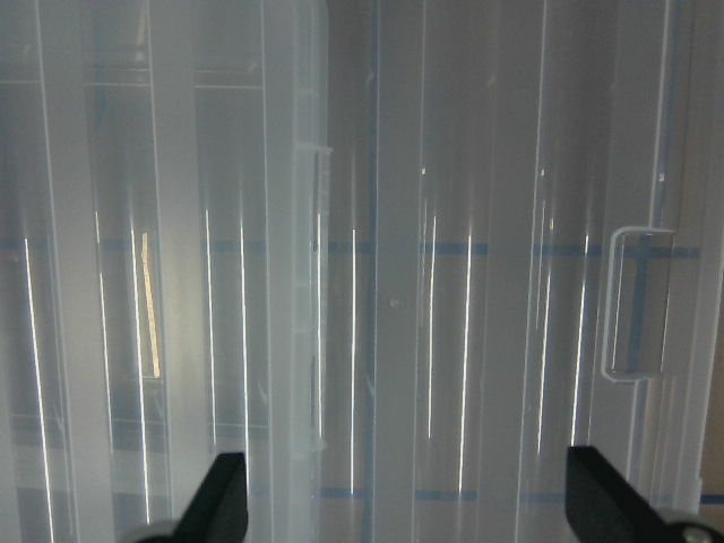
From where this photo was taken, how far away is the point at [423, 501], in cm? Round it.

roughly 51 centimetres

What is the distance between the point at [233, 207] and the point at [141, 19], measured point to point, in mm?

roughly 174 millimetres

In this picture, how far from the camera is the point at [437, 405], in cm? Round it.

roughly 49 centimetres

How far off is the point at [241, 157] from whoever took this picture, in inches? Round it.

roughly 18 inches

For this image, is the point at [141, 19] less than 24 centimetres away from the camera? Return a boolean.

false

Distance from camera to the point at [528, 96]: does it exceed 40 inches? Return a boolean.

false

